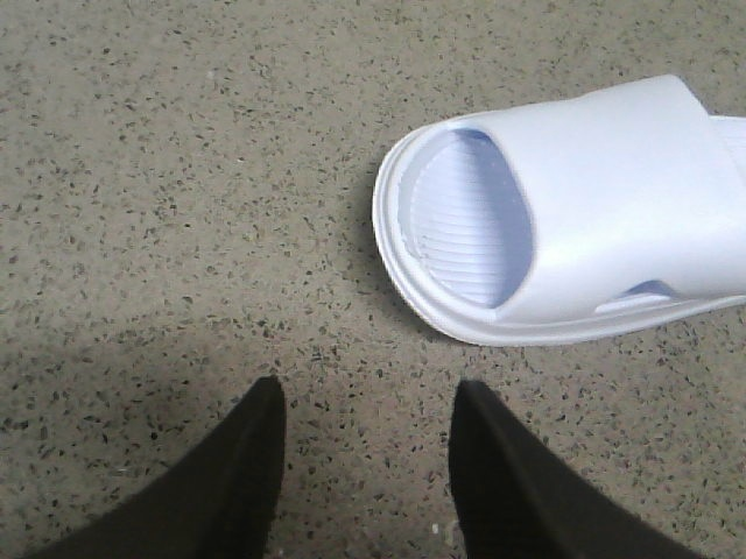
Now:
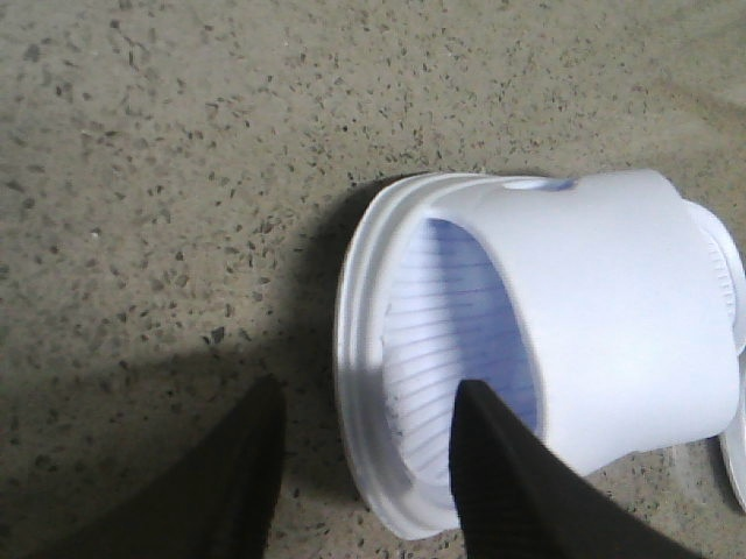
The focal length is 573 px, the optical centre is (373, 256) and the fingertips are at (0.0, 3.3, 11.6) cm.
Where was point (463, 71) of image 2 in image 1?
[511, 56]
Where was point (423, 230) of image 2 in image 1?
[451, 137]
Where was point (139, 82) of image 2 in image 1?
[265, 84]
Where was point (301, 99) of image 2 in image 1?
[370, 85]
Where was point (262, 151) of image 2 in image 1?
[343, 116]
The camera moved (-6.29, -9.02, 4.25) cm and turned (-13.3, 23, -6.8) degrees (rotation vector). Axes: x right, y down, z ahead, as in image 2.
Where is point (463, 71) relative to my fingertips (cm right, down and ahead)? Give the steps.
Match in image 1: (511, 56)
Lens distortion: small
With the camera's turn undone = (511, 56) rotated by (13.3, -23, 6.8) degrees = (313, -97)
Disparity in y = -97 - 71 = -168 px
Pixels from centre = -97 - 256 = -353 px
Depth = (focal length * move down - pixels from centre * move ahead) / disparity = (573 * (-9.02) - (-353) * 4.25) / (-168) = (-5168.46 - (-1500.25)) / (-168) = -3668.21 / (-168) = 21.8 cm
Right of the camera = (x - centre x) * depth / focal length = (463 - 373) * 21.8 / 573 = 3.4 cm
Down from the camera = (y - centre y) * depth / focal length = (71 - 256) * 21.8 / 573 = -7.0 cm
From the fingertips = (right, down, depth) - fingertips = (3.4, -7.0, 21.8) - (0.0, 3.3, 11.6) = (3.4, -10.3, 10.2) cm
Would closing now pinch that exact spot? no
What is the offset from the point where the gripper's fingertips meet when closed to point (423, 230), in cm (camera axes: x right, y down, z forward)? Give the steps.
Match in image 1: (451, 137)
Lens distortion: small
With the camera's turn undone = (451, 137) rotated by (13.3, -23, 6.8) degrees = (237, -21)
Disparity in y = -21 - 230 = -251 px
Pixels from centre = -21 - 256 = -277 px
Depth = (focal length * move down - pixels from centre * move ahead) / disparity = (573 * (-9.02) - (-277) * 4.25) / (-251) = (-5168.46 - (-1177.25)) / (-251) = -3991.21 / (-251) = 15.9 cm
Right of the camera = (x - centre x) * depth / focal length = (423 - 373) * 15.9 / 573 = 1.4 cm
Down from the camera = (y - centre y) * depth / focal length = (230 - 256) * 15.9 / 573 = -0.7 cm
From the fingertips = (right, down, depth) - fingertips = (1.4, -0.7, 15.9) - (0.0, 3.3, 11.6) = (1.4, -4.0, 4.3) cm
Would closing now pinch that exact spot? no
